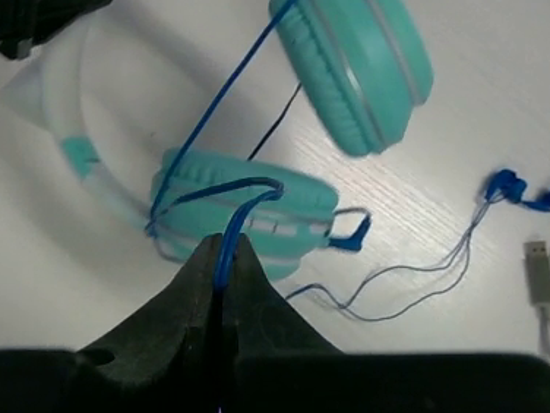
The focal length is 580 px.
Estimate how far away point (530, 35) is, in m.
0.457
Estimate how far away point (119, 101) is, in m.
0.409
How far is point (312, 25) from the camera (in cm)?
23.4
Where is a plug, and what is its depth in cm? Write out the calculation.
Position in the image: (540, 270)
Edge pixels: (534, 242), (545, 306)
Size in pixels = sqrt((545 - 534)**2 + (306 - 242)**2) = 65 px
Physical size ~ 4.6 cm
Distance = focal length * physical size / size in pixels = 580 * 4.6 / 65 = 41.0 cm
